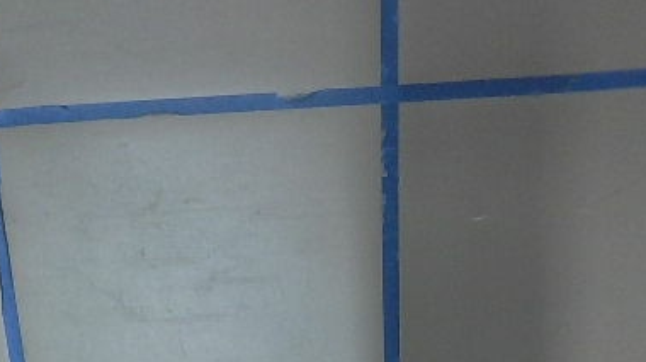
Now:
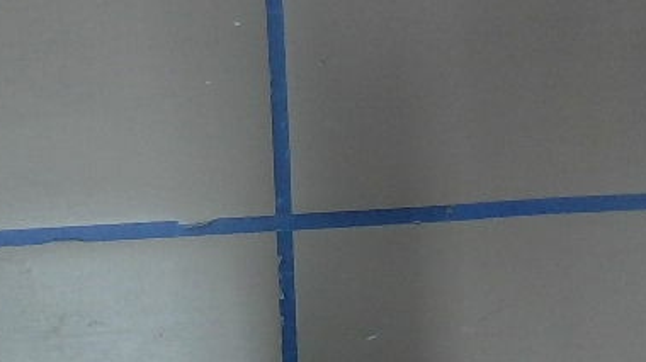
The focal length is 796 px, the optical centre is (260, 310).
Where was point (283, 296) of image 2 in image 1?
[386, 173]
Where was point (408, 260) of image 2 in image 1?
[523, 136]
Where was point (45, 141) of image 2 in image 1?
[141, 8]
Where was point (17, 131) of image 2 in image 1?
out of view
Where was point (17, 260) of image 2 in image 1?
[114, 134]
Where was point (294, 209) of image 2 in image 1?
[401, 80]
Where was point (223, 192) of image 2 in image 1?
[325, 61]
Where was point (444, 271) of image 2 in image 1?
[561, 147]
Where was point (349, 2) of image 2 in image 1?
out of view
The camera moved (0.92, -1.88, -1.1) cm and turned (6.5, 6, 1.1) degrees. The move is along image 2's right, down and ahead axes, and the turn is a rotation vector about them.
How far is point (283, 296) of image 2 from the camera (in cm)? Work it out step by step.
Same point in image 1: (386, 173)
Lens distortion: small
With the camera's turn undone = (386, 173) rotated by (-6.5, -6, -1.1) degrees = (299, 264)
Disparity in y = 264 - 296 = -32 px
Pixels from centre = 264 - 310 = -46 px
Depth = (focal length * move down - pixels from centre * move ahead) / disparity = (796 * (-1.88) - (-46) * (-1.1)) / (-32) = (-1496.48 - 50.6) / (-32) = -1547.08 / (-32) = 48.3 cm
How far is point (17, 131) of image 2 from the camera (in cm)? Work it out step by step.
Same point in image 1: out of view, so can't triangulate
Estimated depth ~ 46.4 cm
